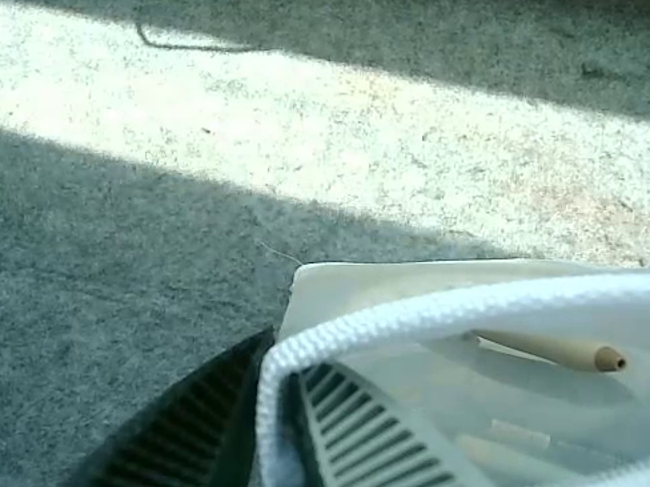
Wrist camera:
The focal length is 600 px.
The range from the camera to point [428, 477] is 8.9 cm.
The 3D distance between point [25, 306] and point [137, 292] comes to 5.6 cm.
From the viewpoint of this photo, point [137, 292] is 29.4 cm away.
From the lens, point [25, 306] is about 29.1 cm away.
